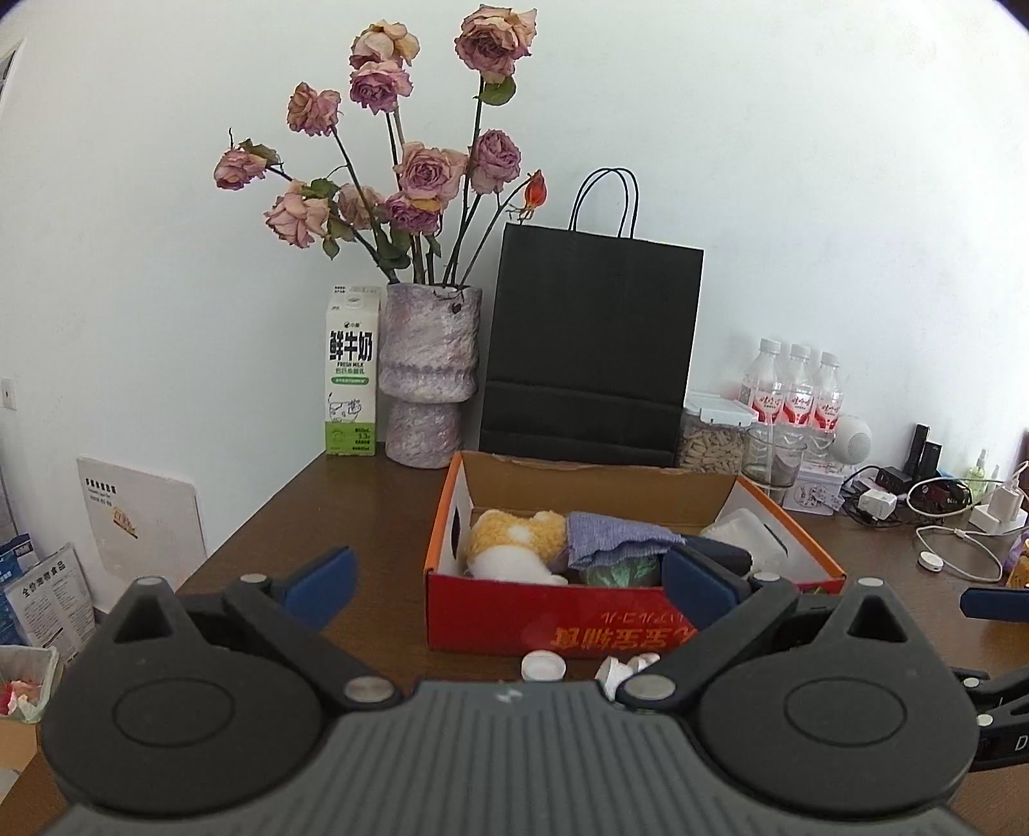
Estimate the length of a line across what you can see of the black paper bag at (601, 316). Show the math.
True size ≈ 25.0 cm
Opposite edges: (494, 303), (694, 328)
Size in the image = √((694 - 494)² + (328 - 303)²) = 202 px
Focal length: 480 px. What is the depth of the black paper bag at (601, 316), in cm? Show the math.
Depth = focal length · true size / size in the image = 480 · 25.0 / 202 = 59.4 cm
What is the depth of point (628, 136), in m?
0.596
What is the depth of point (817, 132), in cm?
56.0
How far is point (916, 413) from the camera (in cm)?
68.0
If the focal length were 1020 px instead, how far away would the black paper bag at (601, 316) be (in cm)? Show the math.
Depth = focal length · true size / size in the image = 1020 · 25.0 / 202 = 126.2 cm
